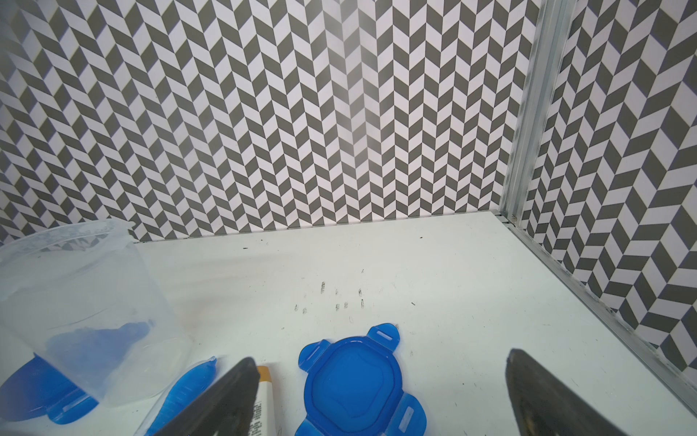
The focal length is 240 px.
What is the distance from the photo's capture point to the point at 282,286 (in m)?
0.335

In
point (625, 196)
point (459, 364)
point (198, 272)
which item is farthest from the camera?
point (198, 272)

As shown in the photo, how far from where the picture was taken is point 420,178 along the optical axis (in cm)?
47.2

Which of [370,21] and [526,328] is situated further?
[370,21]

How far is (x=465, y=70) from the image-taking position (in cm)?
40.0

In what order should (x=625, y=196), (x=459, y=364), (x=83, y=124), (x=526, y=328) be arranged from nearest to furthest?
1. (x=459, y=364)
2. (x=526, y=328)
3. (x=625, y=196)
4. (x=83, y=124)

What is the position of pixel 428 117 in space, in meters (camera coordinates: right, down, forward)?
(0.109, -0.181, 0.428)

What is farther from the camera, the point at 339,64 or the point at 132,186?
the point at 132,186

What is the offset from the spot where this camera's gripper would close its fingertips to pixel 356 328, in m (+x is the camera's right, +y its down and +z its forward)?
(-0.012, 0.054, 0.176)

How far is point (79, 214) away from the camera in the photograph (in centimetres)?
45.9

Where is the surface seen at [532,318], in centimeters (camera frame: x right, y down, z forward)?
(18.4, 9.3, 27.2)

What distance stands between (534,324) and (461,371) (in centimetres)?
10.6

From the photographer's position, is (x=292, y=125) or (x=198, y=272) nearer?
(x=198, y=272)

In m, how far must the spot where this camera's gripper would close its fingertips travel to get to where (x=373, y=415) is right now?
0.129

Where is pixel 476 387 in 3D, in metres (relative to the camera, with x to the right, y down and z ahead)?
(0.036, 0.050, 0.082)

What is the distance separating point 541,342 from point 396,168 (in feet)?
1.068

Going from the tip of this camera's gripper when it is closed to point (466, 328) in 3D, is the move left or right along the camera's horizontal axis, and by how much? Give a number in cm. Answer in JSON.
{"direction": "right", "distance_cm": 10.6}

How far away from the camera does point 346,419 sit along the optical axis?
0.622 ft

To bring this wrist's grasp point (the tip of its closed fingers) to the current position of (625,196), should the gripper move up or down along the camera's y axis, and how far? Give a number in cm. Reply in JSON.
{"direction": "up", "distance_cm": 8.7}

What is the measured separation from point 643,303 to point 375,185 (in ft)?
1.280

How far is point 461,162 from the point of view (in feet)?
1.524

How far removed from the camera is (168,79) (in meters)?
0.387

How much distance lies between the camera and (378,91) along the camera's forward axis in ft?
1.340

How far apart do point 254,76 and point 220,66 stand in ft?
0.172

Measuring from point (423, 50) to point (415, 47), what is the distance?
1.4 cm

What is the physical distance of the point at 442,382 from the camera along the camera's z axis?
0.718ft

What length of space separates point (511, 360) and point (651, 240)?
1.087 feet
